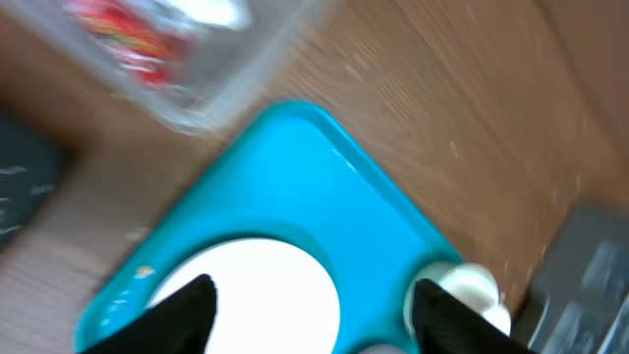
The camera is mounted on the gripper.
The round white plate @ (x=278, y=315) lies ahead of the gripper tips, along the gripper axis, by 6 inches.
In the wrist camera frame, the gripper points at the round white plate by going down.
To reach the round white plate, the hand has to go left.
